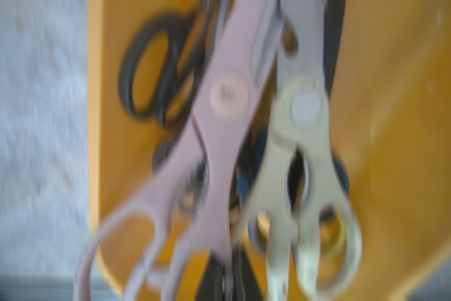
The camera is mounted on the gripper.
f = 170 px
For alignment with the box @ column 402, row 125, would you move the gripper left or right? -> right
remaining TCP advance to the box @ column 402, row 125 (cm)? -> ~4.0 cm
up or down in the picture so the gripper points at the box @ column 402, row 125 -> up
